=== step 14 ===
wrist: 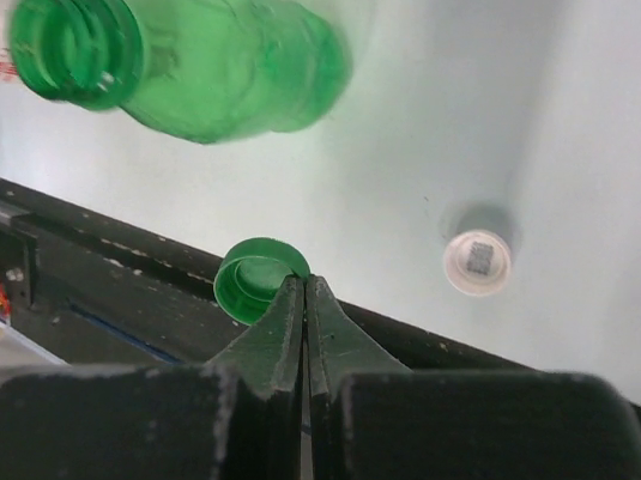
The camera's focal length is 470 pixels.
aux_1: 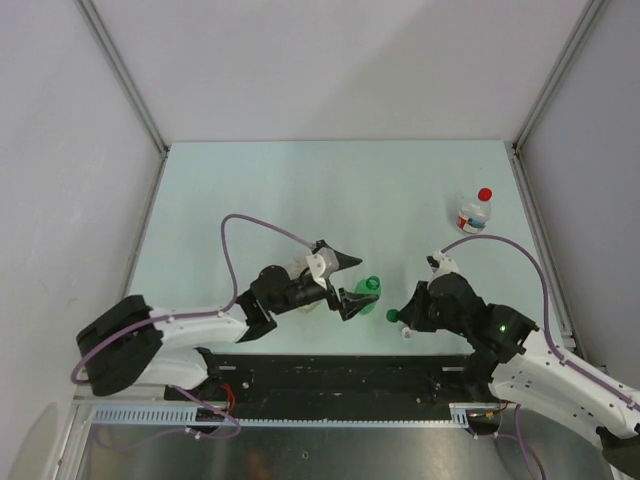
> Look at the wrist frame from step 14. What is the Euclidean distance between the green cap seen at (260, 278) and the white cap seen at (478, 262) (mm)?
122
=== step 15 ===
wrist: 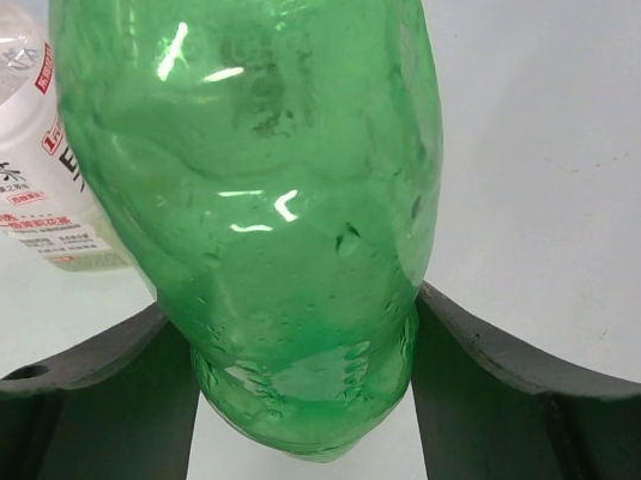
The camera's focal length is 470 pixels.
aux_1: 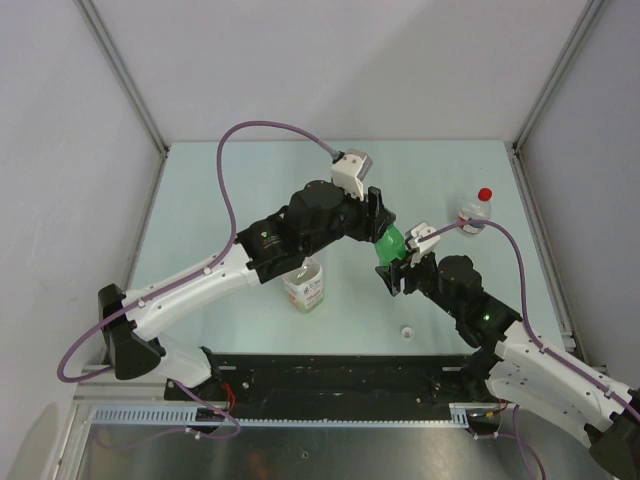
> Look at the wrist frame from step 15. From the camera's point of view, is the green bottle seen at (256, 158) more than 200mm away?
No.
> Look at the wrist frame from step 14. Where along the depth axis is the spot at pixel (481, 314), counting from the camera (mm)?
234
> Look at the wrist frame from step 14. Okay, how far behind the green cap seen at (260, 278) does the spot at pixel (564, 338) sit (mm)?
65
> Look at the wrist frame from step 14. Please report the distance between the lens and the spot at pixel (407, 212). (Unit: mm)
241
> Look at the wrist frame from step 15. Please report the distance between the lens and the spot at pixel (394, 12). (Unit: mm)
65
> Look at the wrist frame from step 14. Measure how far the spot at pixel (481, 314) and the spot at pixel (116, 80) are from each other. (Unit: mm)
190
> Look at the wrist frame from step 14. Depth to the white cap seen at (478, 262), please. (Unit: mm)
227
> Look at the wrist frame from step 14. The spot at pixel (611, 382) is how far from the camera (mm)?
211
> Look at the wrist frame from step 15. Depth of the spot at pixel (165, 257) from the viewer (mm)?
69
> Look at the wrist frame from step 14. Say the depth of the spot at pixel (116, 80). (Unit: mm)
140
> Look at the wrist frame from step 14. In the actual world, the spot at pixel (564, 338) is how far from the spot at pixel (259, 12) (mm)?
194
